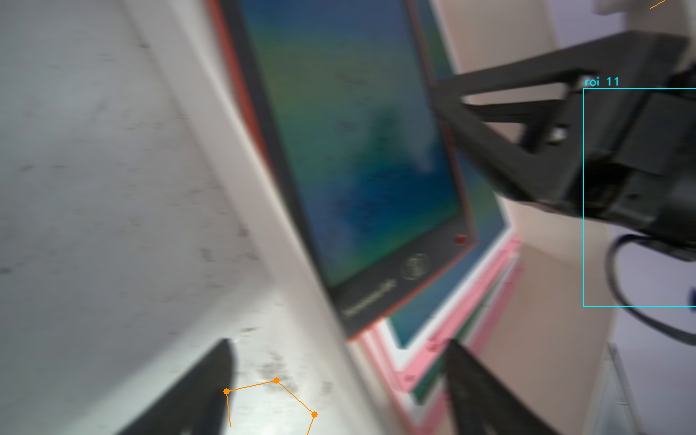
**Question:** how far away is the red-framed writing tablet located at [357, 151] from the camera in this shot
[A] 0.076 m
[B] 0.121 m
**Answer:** B

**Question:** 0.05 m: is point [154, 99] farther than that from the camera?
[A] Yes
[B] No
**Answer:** A

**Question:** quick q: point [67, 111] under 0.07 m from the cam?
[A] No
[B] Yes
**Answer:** A

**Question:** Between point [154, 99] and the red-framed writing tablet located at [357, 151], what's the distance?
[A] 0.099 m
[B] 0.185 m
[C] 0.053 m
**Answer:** A

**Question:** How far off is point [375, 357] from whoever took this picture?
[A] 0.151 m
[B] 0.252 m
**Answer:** A

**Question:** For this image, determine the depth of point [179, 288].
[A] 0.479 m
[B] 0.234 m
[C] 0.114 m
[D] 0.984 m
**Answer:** C

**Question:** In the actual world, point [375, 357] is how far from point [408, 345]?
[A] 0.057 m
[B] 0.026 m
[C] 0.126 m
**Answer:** B

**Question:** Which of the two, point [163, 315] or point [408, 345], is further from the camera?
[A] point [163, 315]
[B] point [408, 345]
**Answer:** B

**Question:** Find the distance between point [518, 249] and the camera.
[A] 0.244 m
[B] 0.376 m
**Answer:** A

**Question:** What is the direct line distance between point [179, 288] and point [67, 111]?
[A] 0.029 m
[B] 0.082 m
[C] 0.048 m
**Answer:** B

